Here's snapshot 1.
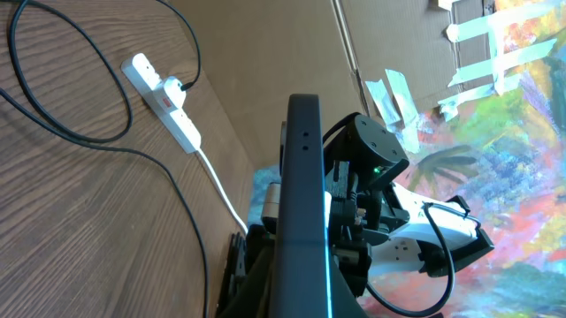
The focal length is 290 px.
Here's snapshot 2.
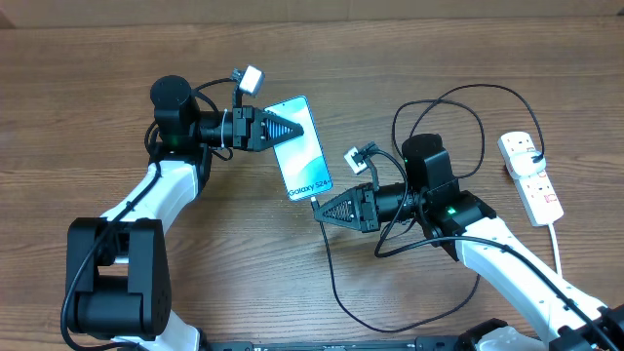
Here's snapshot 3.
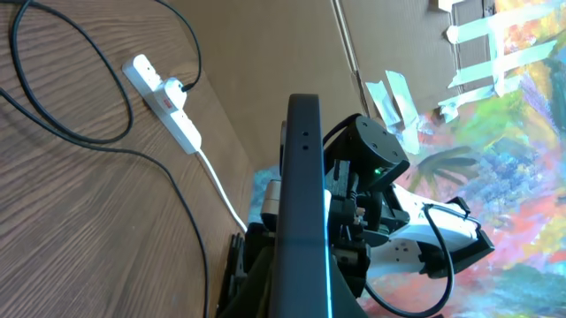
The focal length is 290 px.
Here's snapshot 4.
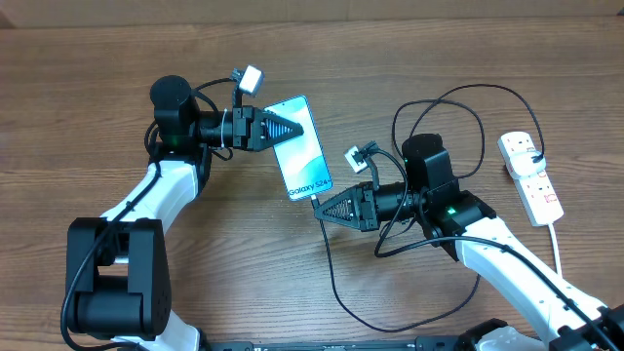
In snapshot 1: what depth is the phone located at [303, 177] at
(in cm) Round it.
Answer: 8 cm.
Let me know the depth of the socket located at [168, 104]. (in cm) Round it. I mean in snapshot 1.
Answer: 51 cm.
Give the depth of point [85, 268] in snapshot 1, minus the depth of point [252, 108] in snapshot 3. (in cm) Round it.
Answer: -66 cm.
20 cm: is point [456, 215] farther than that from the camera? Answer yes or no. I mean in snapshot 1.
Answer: Yes.
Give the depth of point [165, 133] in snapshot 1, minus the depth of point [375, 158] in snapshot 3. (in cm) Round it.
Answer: 30 cm.
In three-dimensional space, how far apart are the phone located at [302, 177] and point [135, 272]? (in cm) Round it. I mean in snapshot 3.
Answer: 36 cm.
